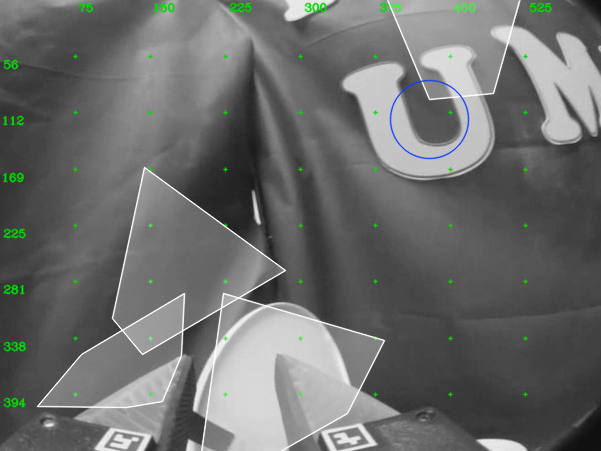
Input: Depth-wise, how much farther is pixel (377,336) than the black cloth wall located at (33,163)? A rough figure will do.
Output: 29 cm.
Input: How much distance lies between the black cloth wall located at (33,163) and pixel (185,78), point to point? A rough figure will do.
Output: 32 cm.
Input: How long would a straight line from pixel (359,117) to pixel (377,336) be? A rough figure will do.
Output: 47 cm.
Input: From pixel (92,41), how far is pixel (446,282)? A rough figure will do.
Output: 77 cm.
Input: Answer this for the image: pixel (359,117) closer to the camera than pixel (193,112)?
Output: No.
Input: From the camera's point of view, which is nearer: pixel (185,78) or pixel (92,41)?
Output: Pixel (92,41).
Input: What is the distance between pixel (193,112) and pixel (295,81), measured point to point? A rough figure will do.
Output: 25 cm.
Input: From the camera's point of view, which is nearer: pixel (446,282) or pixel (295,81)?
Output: Pixel (446,282).
